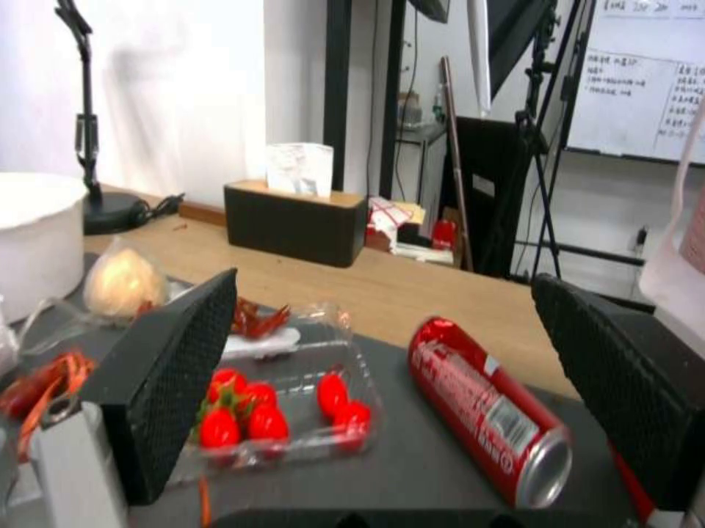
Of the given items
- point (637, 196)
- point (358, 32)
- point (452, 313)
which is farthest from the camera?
point (637, 196)

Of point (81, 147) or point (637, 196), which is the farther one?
point (637, 196)

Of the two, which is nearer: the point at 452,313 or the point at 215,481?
the point at 215,481

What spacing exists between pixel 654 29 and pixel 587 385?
93.18 inches

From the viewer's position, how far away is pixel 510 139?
214.3cm

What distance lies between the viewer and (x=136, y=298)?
0.391 m

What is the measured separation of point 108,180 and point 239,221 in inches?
18.75

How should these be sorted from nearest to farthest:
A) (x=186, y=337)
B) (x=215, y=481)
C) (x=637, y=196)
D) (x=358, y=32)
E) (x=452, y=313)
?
(x=186, y=337), (x=215, y=481), (x=452, y=313), (x=358, y=32), (x=637, y=196)

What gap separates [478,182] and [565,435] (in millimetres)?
2298

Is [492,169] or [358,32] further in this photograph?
[492,169]

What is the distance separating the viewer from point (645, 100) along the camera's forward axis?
1.834 m

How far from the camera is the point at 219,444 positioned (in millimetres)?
252

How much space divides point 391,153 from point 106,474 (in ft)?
4.148

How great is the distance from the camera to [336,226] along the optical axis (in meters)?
0.565

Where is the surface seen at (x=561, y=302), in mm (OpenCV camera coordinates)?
(64, 9, 108)

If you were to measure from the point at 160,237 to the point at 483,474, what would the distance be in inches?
23.12

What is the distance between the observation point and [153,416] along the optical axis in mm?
74

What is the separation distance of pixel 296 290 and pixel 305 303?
32 mm

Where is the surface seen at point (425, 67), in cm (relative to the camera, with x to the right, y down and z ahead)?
(50.0, -101.2, 240.8)

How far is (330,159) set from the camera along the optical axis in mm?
595

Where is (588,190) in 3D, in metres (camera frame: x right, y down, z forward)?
(1.513, -0.360, 2.253)

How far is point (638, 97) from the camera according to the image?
6.041 feet

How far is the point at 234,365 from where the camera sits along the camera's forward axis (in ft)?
1.146
